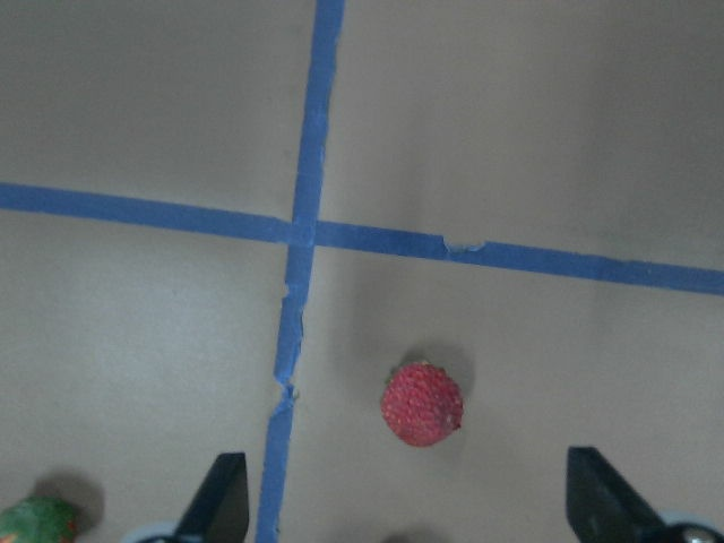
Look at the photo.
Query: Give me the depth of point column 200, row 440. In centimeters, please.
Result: 21.6 centimeters.
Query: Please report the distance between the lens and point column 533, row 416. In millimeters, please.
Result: Estimated at 219 millimeters.
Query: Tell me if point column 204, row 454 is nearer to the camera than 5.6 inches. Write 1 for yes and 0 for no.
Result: 0
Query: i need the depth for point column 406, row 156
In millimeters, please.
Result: 194 millimeters or so.
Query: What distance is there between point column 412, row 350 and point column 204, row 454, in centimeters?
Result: Straight line: 9.7 centimeters.
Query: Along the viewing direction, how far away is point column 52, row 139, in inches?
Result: Its depth is about 7.5 inches.
